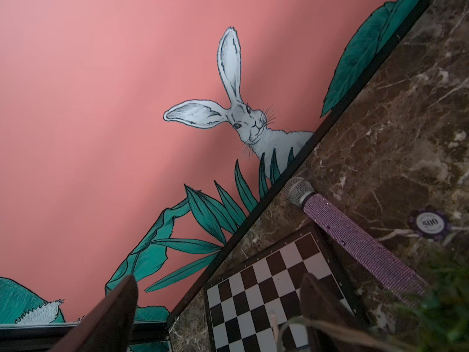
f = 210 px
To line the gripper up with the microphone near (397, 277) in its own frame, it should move 0.226 meters to the right and 0.147 meters down.
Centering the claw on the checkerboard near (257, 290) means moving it 0.072 meters to the right and 0.274 meters down.
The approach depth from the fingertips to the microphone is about 0.112 meters.
